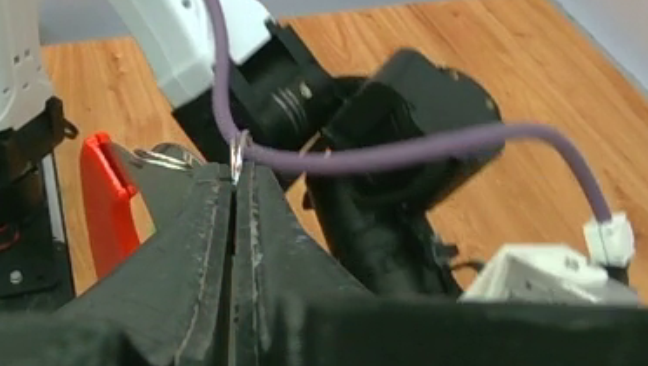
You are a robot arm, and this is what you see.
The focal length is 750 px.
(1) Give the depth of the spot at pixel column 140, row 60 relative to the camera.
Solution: 866 millimetres
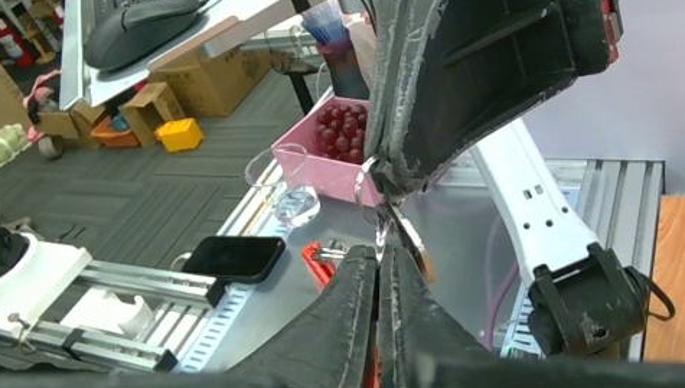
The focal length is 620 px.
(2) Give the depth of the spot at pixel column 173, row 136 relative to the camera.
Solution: 2975 millimetres
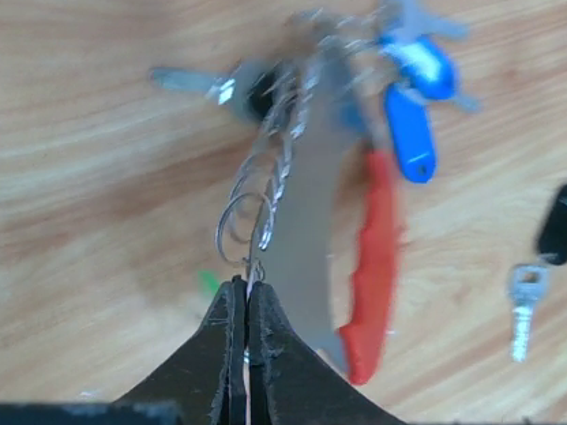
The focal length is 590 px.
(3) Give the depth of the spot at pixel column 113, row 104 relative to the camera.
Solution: 219 millimetres
